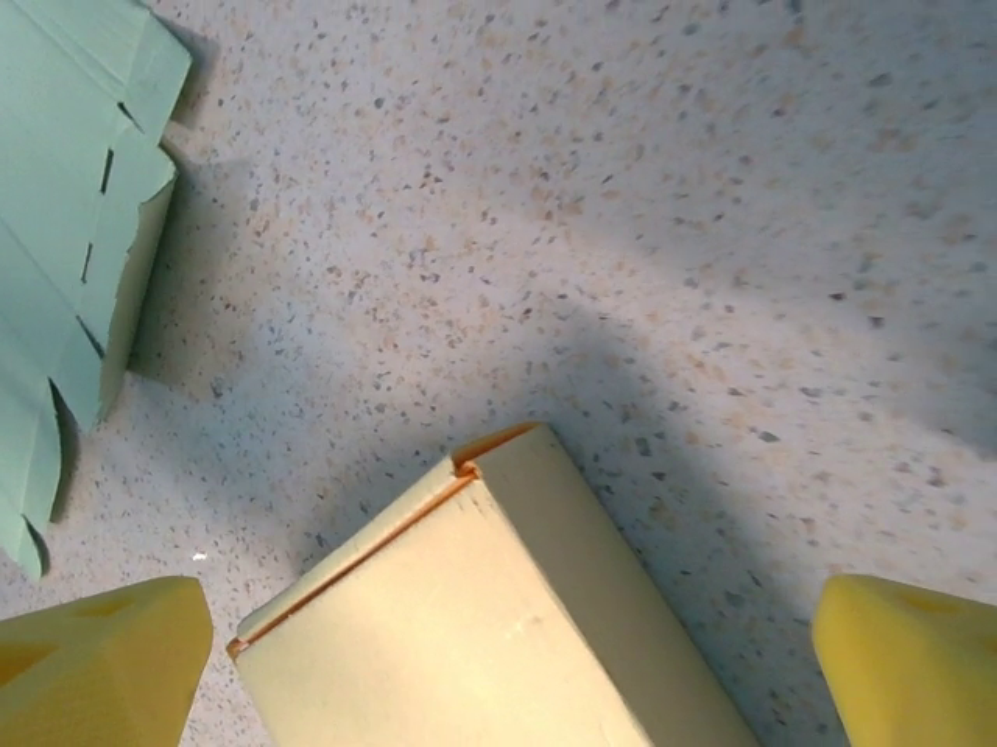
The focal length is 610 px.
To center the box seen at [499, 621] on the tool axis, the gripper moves 0.2 centimetres to the left and 2.7 centimetres down.
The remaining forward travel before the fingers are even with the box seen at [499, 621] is 2.2 centimetres.
